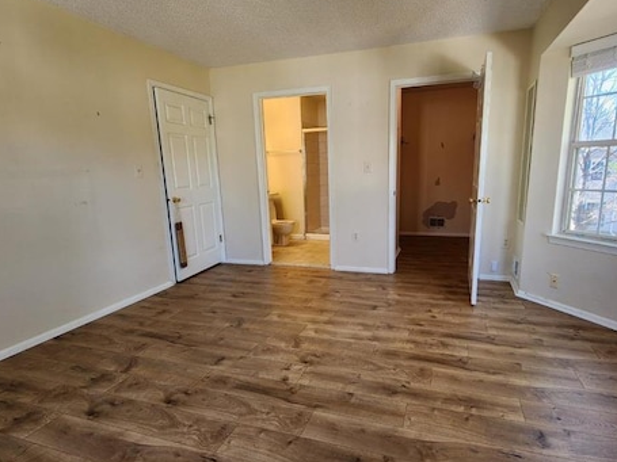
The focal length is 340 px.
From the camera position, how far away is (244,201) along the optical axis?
442cm

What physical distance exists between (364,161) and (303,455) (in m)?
2.95

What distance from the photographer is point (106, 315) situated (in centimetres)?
311

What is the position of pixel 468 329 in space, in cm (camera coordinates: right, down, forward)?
(121, 75, 243)

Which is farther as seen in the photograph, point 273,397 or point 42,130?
point 42,130

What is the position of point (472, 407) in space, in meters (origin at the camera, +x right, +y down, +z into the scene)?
(0.84, 0.90, 1.63)

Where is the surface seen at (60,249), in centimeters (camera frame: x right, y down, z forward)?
(-187, 15, 280)

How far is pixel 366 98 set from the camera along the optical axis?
3.62 m

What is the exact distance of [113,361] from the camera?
7.70 feet

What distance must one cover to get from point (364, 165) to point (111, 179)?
242 cm

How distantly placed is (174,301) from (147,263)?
0.51 m

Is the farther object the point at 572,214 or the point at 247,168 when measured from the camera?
the point at 247,168

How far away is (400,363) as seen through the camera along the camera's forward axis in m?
2.06

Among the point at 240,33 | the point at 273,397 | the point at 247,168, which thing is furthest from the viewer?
the point at 247,168

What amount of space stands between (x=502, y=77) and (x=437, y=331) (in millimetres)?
2510

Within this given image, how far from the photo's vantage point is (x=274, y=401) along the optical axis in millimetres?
1808

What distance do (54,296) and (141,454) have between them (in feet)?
5.84

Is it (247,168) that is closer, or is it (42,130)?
(42,130)

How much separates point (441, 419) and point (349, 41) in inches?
129

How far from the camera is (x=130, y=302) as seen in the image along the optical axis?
3.35m

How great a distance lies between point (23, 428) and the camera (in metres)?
1.77

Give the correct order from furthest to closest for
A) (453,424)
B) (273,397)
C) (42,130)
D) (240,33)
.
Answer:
1. (240,33)
2. (42,130)
3. (273,397)
4. (453,424)

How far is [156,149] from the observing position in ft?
11.8
